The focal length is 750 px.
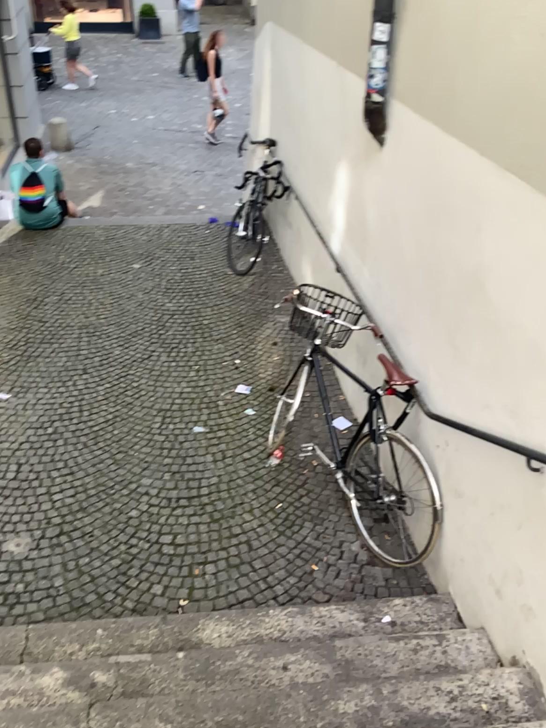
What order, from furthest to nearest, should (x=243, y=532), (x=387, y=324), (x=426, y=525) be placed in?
(x=387, y=324) > (x=243, y=532) > (x=426, y=525)

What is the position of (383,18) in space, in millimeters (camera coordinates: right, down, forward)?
(556, -1727, 3717)

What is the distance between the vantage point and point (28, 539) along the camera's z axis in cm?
381

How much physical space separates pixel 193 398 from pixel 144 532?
128 cm

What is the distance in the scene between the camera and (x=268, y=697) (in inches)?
101

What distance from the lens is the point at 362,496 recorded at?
422cm

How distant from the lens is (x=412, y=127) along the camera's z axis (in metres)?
3.67

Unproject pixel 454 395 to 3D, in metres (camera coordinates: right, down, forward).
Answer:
(0.81, 0.14, 3.31)

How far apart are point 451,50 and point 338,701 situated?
2590mm

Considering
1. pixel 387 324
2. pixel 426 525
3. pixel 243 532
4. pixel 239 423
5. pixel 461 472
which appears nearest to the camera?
pixel 461 472

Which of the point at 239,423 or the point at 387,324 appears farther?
the point at 239,423

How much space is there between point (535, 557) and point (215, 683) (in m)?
1.23

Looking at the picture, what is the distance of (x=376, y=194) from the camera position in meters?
4.35

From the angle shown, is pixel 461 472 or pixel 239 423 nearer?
pixel 461 472

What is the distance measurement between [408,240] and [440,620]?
1.86 meters

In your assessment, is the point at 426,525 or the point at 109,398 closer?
the point at 426,525

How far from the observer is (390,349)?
14.0ft

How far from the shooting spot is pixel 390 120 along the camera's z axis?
4006 millimetres

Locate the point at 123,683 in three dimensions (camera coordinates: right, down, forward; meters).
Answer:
(-0.54, 1.15, 2.70)

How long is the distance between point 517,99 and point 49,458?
3194 millimetres

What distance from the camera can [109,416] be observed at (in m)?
4.80

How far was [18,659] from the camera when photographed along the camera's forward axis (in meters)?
2.94

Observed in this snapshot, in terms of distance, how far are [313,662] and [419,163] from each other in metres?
2.32
